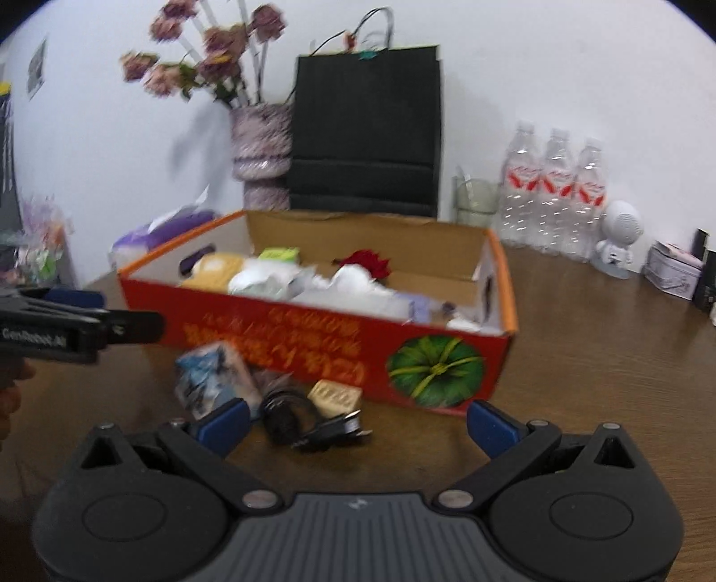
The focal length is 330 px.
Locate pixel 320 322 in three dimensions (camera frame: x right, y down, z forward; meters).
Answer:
(-0.025, 0.000, 0.201)

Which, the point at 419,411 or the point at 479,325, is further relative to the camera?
the point at 479,325

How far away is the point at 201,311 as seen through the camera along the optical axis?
0.753ft

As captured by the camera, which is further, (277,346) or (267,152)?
(267,152)

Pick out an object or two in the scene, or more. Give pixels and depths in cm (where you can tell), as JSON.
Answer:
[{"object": "black coiled cable", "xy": [304, 416]}, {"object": "small tan block", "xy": [334, 395], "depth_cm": 21.6}, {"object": "blue-white packet", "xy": [215, 381], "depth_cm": 19.1}, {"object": "open red-orange cardboard box", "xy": [339, 336], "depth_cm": 20.3}, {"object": "white figurine", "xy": [619, 239], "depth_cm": 43.4}]

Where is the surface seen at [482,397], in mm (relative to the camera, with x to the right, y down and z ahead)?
(78, 48, 200)

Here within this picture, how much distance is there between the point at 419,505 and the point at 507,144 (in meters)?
0.614

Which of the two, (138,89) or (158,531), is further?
(138,89)

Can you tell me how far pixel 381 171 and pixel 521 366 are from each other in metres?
0.375

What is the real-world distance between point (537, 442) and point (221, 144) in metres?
0.850

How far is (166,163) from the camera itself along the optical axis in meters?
0.752

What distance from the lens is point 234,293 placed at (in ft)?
0.689

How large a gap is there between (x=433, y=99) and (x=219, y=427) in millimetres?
494

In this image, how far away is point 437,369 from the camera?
0.197 meters

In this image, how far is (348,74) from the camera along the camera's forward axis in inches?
16.94

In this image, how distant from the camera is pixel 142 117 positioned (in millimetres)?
697

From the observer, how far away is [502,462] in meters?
0.068

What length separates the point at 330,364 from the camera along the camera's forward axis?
0.717 feet
